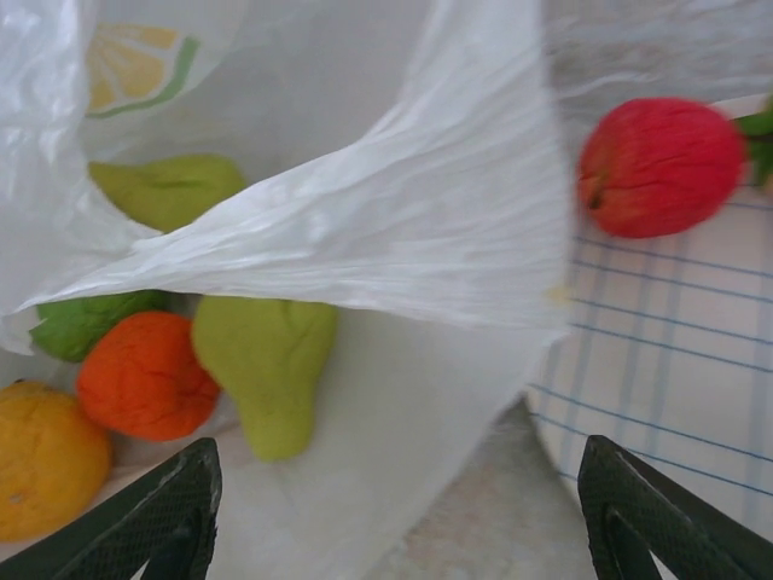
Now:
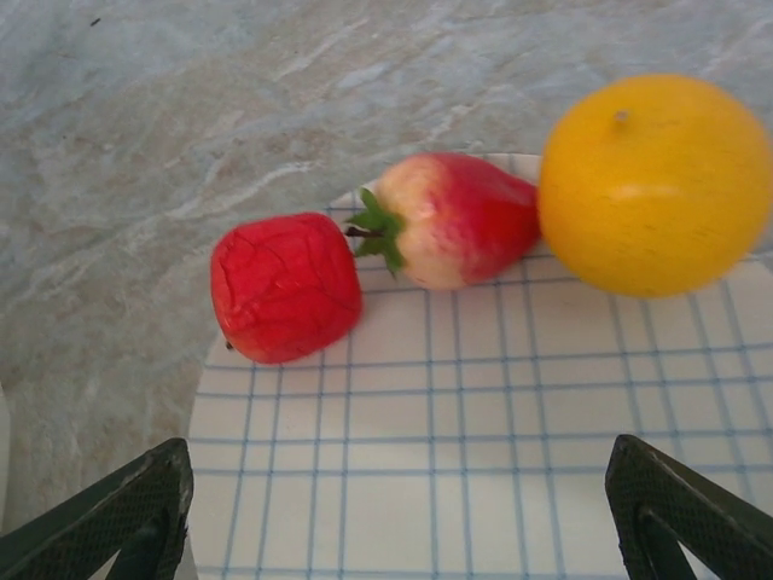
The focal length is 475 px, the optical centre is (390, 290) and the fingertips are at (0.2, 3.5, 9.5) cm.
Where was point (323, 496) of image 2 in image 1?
[640, 360]
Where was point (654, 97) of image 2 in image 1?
out of view
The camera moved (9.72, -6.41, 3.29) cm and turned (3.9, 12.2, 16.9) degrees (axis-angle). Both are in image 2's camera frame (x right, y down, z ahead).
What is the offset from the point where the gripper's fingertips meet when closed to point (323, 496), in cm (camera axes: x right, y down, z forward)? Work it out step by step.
In image 1: (640, 360)
Lens distortion: small
With the camera's turn undone = (640, 360) rotated by (-3.9, -12.2, -16.9) degrees = (538, 330)
Parallax in x = 538 - 323 = 215 px
Pixels from centre = 538 - 390 = 148 px
Depth = (focal length * move right - pixels from centre * move ahead) / parallax = (475 * 9.72 - 148 * 3.29) / 215 = (4617 - 486.92) / 215 = 4130.08 / 215 = 19.2 cm
Right of the camera = (x - centre x) * depth / focal length = (323 - 390) * 19.2 / 475 = -2.7 cm
Down from the camera = (y - centre y) * depth / focal length = (496 - 290) * 19.2 / 475 = 8.3 cm
Offset = (right, down, depth) - fingertips = (-2.7, 8.3, 19.2) - (0.2, 3.5, 9.5) = (-2.9, 4.8, 9.7) cm
Would closing now pinch that exact spot? no
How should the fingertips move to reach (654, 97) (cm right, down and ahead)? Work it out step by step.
In image 1: out of view, so can't triangulate
Depth: about 14.9 cm
Right of the camera: about 8.4 cm
Down from the camera: about -6.2 cm
Offset = (right, down, depth) - fingertips = (8.4, -6.2, 14.9) - (0.2, 3.5, 9.5) = (8.2, -9.7, 5.4) cm
Would closing now pinch that exact spot? no
